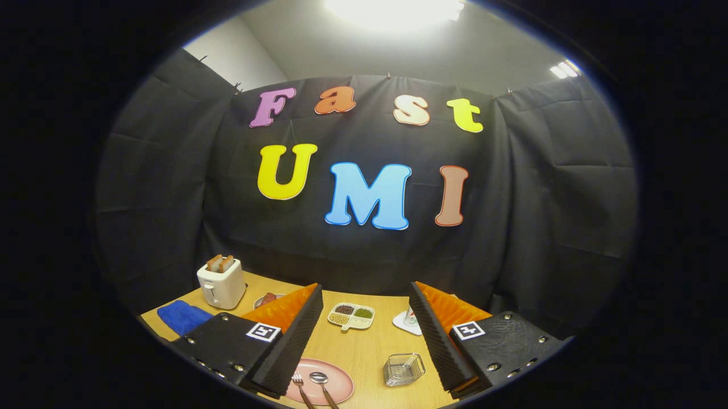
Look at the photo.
Give me the direct distance from the spot at pixel (x=273, y=176) to the spot at pixel (x=391, y=95).
[A] 51.3 cm [B] 94.0 cm [C] 172.0 cm [D] 314.7 cm
A
What distance is there between the spot at pixel (x=495, y=249) and the spot at pixel (x=387, y=84)?
[A] 42.7 cm [B] 134.8 cm [C] 75.9 cm [D] 239.6 cm
C
Is the spot at pixel (x=383, y=286) in excess of 24 cm from the lens?
[A] No [B] Yes
B
distance the spot at pixel (x=383, y=286) and the spot at pixel (x=429, y=318)
[A] 17.3 cm [B] 10.2 cm [C] 49.7 cm [D] 29.3 cm
C
distance camera the spot at pixel (x=387, y=84)
[A] 51.9 cm [B] 81.3 cm
A
Do you think the spot at pixel (x=391, y=95) or the spot at pixel (x=429, y=318) is closer to the camera?
[A] the spot at pixel (x=391, y=95) [B] the spot at pixel (x=429, y=318)
B
how far away is the spot at pixel (x=495, y=249) from the camera in this shot
[A] 104.8 cm [B] 73.1 cm [C] 51.0 cm
C
